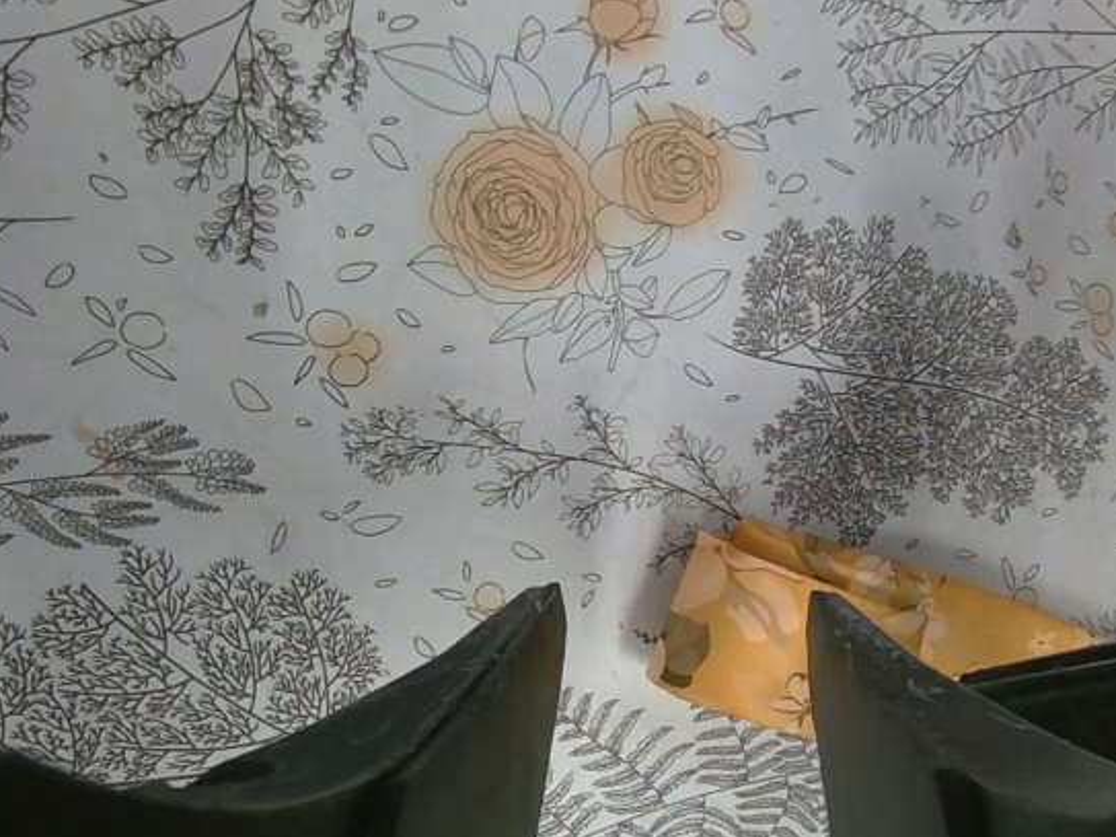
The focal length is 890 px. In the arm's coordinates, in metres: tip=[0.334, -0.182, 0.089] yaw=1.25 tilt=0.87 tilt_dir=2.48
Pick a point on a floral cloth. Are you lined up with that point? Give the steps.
Floral cloth: at (732, 644)
Where the gripper would land if it went straight down: (568, 553)
Gap right in the image ≈ 0.030 m
Gap up in the image ≈ -0.018 m
Image right, in the arm's axes = (cos(yaw), sin(yaw)) = (cos(1.25), sin(1.25)) = (0.315, 0.949)
Image up, in the arm's axes = (-sin(yaw), cos(yaw)) = (-0.949, 0.315)
Move = gap right * image right + gap up * image up = 0.030 * (0.315, 0.949) + (-0.018) * (-0.949, 0.315) = (0.027, 0.023) m
Goal = tip + move = (0.334, -0.182) + (0.027, 0.023) = (0.361, -0.159) m
Length of the move = sqrt(0.027^2 + 0.023^2) = 0.035 m
Lined up (within 0.02 m)? 0.035 >= 0.02, so no
